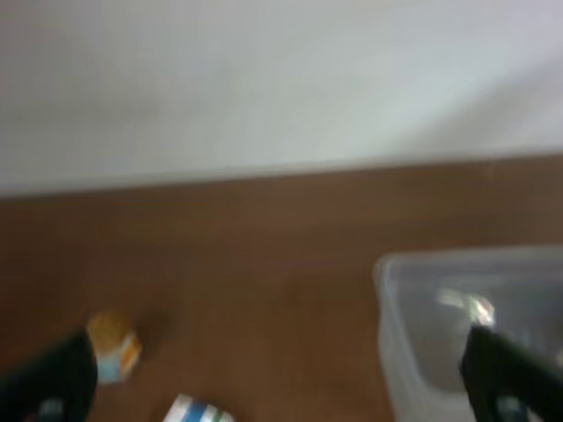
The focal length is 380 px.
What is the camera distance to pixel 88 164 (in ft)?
2.062

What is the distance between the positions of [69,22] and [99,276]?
33.9 cm

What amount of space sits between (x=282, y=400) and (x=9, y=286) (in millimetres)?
363

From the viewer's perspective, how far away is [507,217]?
0.523m

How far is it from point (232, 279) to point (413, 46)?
421 millimetres

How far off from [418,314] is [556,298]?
0.135 metres

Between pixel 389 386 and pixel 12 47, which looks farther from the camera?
pixel 12 47

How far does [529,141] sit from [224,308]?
0.594 metres

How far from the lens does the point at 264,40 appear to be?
537 mm

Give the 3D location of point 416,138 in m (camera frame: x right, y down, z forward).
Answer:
(0.229, -0.122, 0.641)

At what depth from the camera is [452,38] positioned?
549 millimetres

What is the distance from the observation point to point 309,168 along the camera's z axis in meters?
0.655

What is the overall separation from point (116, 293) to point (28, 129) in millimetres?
331

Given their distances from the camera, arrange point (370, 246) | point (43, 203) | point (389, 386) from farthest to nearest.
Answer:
point (43, 203), point (370, 246), point (389, 386)

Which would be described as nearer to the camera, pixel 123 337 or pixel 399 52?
pixel 123 337

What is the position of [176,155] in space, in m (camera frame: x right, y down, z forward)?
(-0.173, -0.092, 0.630)

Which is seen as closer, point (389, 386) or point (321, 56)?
point (389, 386)

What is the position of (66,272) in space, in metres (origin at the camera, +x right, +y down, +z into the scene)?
(-0.271, 0.077, 0.477)

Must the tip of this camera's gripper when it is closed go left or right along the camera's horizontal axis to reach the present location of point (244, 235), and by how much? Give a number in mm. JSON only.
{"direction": "left", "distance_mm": 50}

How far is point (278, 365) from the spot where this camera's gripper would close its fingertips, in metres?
0.290

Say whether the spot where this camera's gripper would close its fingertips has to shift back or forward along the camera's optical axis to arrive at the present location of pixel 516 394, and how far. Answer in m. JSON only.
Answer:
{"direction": "back", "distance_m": 0.021}

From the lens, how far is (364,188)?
0.598 m

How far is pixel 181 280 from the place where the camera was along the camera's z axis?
1.498ft

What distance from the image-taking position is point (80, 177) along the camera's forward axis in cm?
64.2

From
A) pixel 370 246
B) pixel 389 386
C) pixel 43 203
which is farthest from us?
pixel 43 203

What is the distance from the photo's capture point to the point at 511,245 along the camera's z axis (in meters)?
0.477

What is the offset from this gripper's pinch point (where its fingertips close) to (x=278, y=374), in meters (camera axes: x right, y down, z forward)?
(-0.002, 0.119, 0.259)
